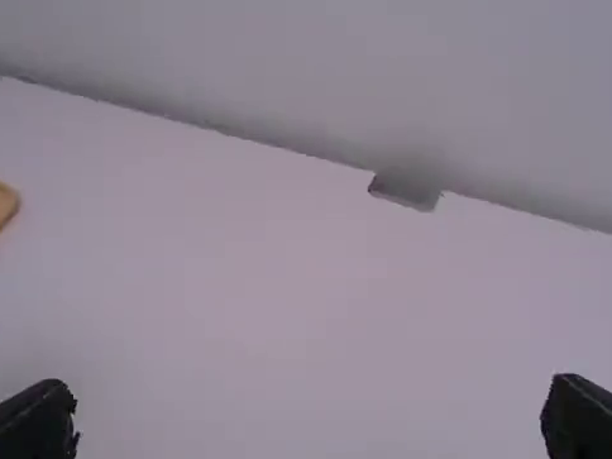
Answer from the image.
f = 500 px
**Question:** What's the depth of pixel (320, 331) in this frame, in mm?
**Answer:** 387 mm

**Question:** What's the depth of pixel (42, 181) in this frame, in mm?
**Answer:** 538 mm

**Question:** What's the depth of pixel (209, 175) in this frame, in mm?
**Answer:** 519 mm

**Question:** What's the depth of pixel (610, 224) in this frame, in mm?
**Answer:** 439 mm

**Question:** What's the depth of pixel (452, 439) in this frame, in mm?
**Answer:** 325 mm

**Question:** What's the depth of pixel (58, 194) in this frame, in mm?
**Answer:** 523 mm

